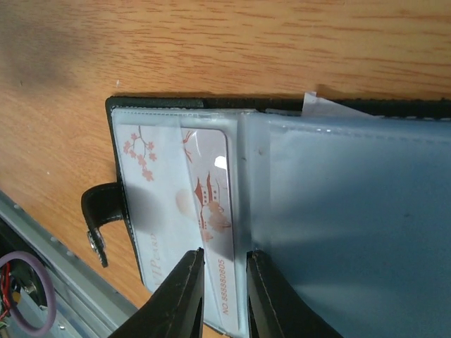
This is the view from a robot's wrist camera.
Question: For someone standing across from the camera and looking straight back at it, is the greyish-blue sleeves @ [352, 225] to the left or right of the white credit card @ [165, 212]?
Answer: left

Question: Taking error as where the robot ended minus where it should be, in image x increasing rightward: if it should be at the greyish-blue sleeves @ [352, 225] but ended at the white credit card @ [165, 212], is the error positive or negative?
Answer: negative

Question: If the white credit card @ [165, 212] is ranked as less distant from the camera than the greyish-blue sleeves @ [352, 225], is that ranking wrong or correct?
Answer: wrong

